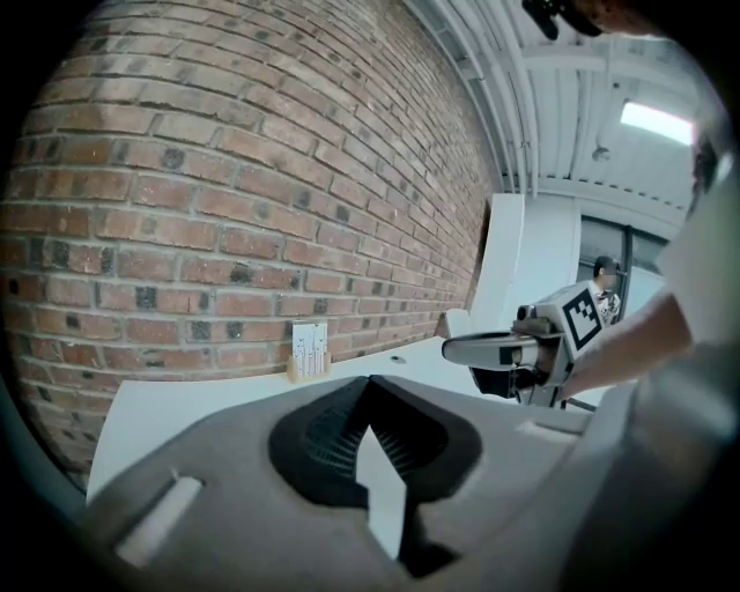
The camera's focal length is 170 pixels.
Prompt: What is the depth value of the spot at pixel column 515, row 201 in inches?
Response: 42.1 inches

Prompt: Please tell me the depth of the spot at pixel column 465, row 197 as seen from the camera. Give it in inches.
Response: 35.7 inches

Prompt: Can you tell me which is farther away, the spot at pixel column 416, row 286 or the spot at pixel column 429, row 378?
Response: the spot at pixel column 416, row 286

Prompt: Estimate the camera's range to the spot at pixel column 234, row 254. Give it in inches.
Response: 10.5 inches

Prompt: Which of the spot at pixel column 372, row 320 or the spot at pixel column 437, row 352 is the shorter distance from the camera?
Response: the spot at pixel column 372, row 320

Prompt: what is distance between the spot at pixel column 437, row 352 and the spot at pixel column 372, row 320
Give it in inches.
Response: 14.7 inches

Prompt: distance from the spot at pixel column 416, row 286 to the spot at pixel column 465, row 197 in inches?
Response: 27.5 inches

